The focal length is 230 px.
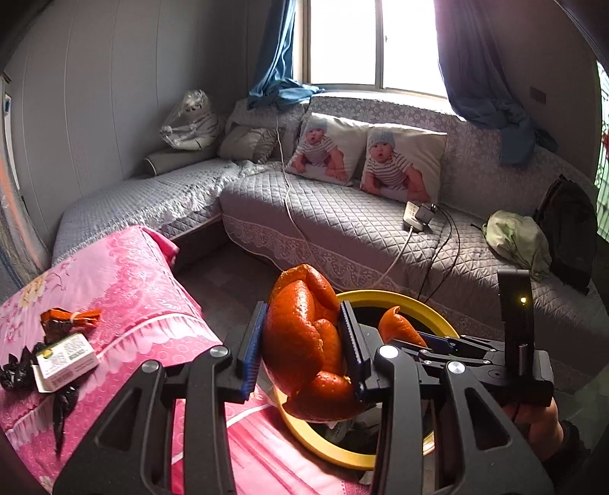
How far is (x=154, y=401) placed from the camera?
0.151 ft

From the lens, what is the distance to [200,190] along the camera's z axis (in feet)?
3.512

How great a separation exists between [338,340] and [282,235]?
0.812m

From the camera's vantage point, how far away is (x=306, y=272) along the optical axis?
121 mm

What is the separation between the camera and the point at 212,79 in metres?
1.613

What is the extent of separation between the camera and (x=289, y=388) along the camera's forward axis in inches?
3.15

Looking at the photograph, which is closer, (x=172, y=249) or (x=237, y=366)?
(x=237, y=366)

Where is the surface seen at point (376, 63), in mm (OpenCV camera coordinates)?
(535, -1378, 1284)

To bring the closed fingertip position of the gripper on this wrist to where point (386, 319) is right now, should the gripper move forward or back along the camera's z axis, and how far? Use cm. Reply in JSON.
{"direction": "forward", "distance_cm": 10.8}

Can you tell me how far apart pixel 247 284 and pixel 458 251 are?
37.37 inches

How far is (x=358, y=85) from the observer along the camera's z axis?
57.66 inches

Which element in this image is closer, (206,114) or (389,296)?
(389,296)

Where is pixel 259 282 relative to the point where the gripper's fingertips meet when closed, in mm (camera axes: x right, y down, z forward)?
(-229, 140, 1023)

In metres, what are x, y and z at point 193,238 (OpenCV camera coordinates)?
(-0.566, -0.048, 1.100)

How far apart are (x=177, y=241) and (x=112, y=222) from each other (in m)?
0.353

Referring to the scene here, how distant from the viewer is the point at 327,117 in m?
1.170

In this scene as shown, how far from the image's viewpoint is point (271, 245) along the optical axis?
0.983m

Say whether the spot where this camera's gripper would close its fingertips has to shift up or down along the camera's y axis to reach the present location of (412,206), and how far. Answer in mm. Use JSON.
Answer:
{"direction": "up", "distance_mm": 194}

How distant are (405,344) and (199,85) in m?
2.290

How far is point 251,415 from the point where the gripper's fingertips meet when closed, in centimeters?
16.9

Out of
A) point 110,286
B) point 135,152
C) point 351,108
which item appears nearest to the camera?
point 110,286

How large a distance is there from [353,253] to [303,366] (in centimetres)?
67.2

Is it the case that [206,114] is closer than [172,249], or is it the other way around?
[172,249]

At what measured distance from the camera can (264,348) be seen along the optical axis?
8.9 centimetres

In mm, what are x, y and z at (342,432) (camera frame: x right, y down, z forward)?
(66, 321, 310)

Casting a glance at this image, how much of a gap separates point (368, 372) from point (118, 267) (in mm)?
475

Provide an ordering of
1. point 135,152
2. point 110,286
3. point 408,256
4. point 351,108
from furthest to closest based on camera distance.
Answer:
point 135,152
point 351,108
point 408,256
point 110,286
